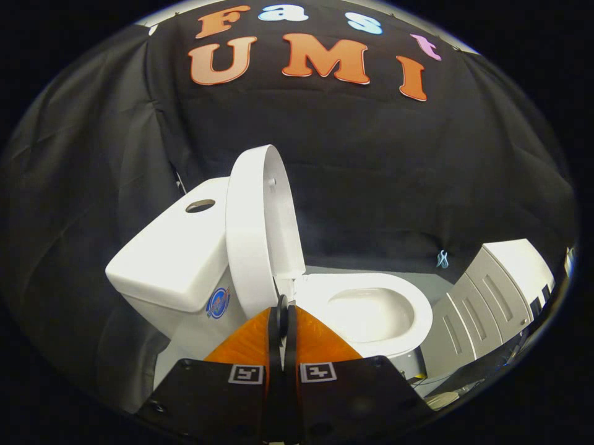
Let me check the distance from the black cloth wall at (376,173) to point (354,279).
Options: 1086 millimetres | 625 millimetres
625 millimetres
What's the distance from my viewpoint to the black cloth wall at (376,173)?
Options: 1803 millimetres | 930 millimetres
930 millimetres
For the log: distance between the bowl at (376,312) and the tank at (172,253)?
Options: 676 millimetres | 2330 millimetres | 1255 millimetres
676 millimetres
